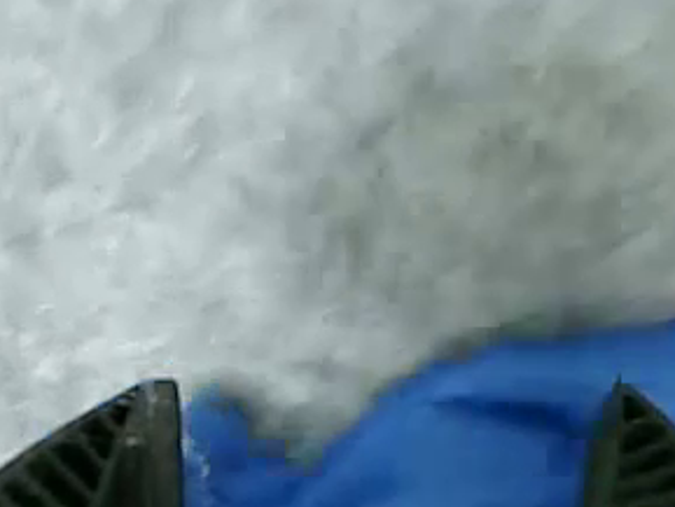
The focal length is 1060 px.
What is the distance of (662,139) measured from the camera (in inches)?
5.77

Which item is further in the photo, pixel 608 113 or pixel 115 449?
pixel 608 113

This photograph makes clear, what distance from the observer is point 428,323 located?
6.18 inches

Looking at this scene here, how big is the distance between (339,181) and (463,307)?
2.7 cm

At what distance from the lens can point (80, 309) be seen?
0.151 meters

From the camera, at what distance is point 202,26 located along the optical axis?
13.4 cm

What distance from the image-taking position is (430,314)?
0.156m

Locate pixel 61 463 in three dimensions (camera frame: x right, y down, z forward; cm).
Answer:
(-2.9, 2.3, 11.1)

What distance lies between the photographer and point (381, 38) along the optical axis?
0.137 meters

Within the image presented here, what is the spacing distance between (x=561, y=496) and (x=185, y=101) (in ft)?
0.245

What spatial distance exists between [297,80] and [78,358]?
0.174 feet

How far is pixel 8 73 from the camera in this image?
0.440 ft

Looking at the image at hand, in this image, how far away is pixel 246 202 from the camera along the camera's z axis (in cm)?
14.6

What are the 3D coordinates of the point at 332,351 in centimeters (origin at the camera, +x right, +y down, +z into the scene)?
(-0.1, 1.5, 15.8)

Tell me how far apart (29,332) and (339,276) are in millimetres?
46

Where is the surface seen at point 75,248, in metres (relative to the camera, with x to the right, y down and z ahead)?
(-0.037, -0.001, 0.146)

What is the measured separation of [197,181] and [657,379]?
2.69 inches

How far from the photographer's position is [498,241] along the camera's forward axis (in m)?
0.152

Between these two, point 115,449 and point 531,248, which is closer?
point 115,449

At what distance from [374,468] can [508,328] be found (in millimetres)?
28
